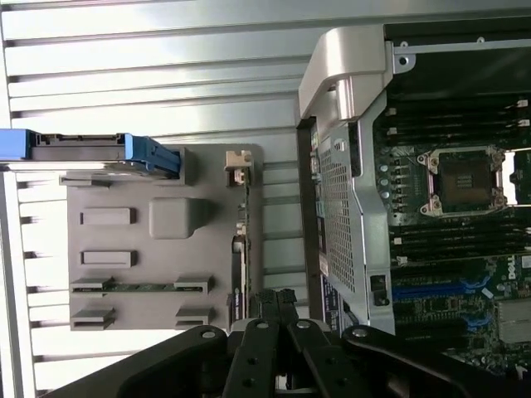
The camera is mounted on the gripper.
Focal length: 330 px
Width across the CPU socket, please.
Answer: Somewhere near 8.1 cm.
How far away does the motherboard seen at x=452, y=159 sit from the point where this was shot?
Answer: Estimated at 35.5 cm.
